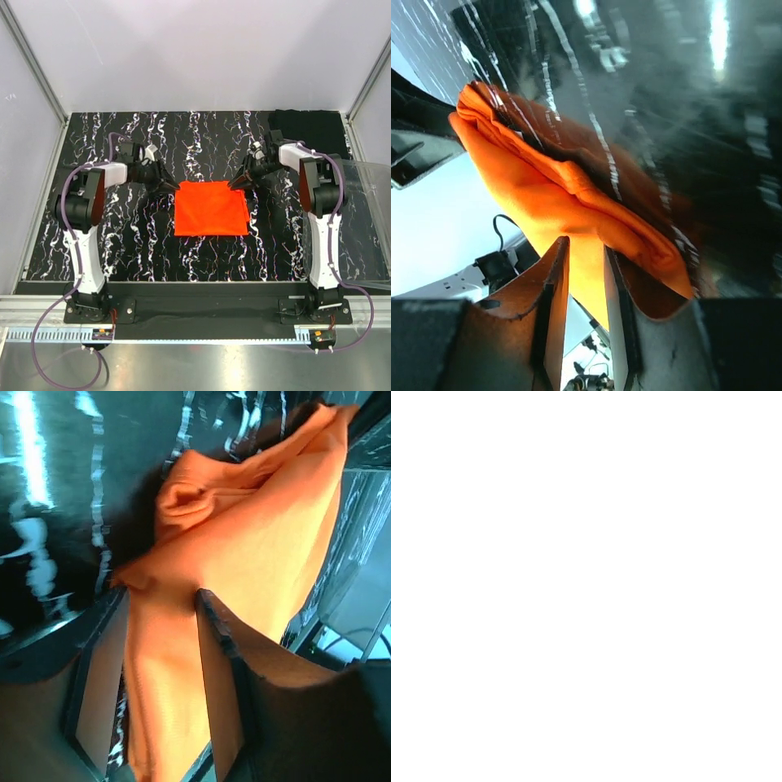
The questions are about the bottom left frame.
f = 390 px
From the fingertips, the distance to the orange t-shirt located at (261, 525) comes to 0.063 metres.
